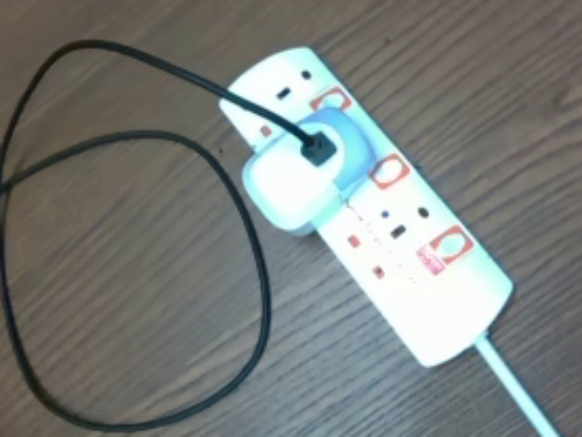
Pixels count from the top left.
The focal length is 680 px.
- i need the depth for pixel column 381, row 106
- 16.9 inches
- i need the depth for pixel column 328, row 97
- 16.3 inches
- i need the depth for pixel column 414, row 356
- 14.7 inches
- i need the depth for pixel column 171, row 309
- 17.2 inches
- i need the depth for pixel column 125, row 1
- 19.1 inches
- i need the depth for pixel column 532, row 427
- 14.9 inches
